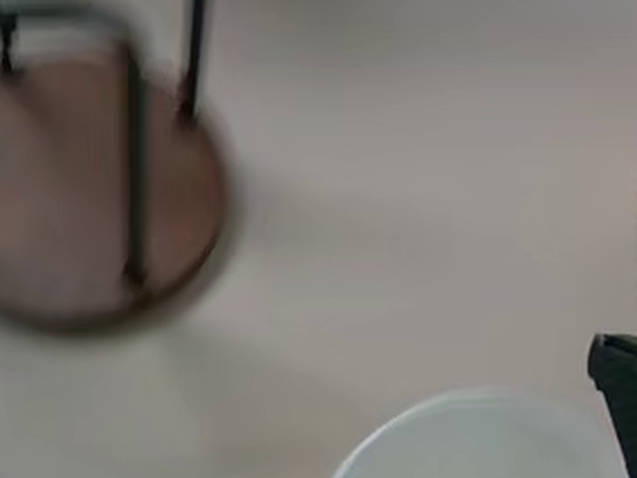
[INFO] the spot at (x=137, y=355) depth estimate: 26.7 centimeters.
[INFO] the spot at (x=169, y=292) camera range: 27.0 centimeters.
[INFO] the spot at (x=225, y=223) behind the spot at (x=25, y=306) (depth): 3.9 centimeters.
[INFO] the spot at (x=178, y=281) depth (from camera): 27.0 centimeters.
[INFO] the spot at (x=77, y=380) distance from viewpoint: 25.9 centimeters.
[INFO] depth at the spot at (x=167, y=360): 26.8 centimeters.
